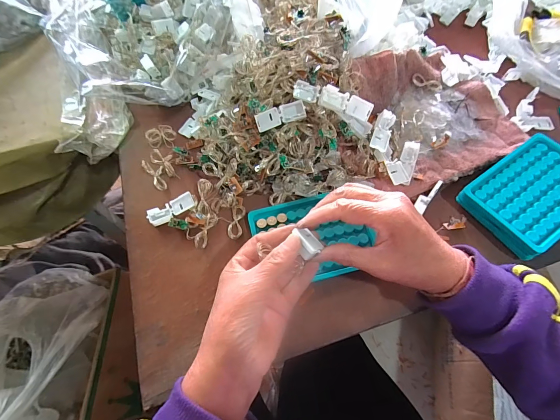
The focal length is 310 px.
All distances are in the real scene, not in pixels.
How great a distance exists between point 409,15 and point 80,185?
608mm

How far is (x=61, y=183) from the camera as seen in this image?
44.9 cm

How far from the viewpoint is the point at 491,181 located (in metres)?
0.352

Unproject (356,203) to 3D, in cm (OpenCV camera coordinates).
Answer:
(6.0, -0.5, 24.1)

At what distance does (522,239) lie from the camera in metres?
0.314

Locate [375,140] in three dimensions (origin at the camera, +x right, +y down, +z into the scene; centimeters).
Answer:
(10.9, -8.0, 35.1)

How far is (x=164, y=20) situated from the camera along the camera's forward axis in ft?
1.366

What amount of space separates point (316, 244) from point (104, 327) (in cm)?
46.3

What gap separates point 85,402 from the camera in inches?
18.73

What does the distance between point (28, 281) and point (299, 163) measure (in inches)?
24.95

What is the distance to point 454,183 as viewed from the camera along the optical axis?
1.238 feet

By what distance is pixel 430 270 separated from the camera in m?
0.243

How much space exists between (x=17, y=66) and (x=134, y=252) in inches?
14.49

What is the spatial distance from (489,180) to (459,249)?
13.0cm

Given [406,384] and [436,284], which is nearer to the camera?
[436,284]

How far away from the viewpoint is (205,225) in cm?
35.0

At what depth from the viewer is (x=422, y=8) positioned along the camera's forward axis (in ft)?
1.778

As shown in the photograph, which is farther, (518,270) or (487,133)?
(487,133)

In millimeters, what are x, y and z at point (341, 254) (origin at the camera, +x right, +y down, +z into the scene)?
(50, 37, 254)

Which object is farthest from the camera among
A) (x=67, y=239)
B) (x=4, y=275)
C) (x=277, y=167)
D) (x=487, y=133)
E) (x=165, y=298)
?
(x=67, y=239)

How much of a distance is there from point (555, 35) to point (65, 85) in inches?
27.79

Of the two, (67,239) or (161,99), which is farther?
(67,239)

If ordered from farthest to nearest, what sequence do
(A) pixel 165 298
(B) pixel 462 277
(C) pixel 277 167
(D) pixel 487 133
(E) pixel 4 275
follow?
(E) pixel 4 275 > (D) pixel 487 133 > (C) pixel 277 167 > (A) pixel 165 298 > (B) pixel 462 277
